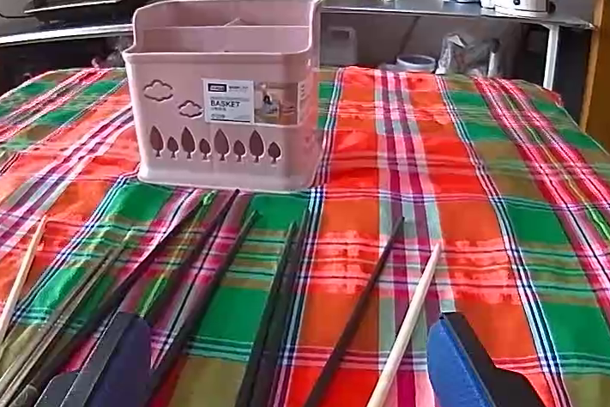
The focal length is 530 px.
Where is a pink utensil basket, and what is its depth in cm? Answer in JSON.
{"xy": [226, 106], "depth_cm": 39.4}
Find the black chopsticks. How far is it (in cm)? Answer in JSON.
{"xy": [262, 368], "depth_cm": 24.9}
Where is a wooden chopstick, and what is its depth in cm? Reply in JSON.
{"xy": [385, 373], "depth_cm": 23.9}
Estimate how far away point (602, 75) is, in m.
1.26
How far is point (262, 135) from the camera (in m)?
0.40
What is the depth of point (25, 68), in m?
1.58
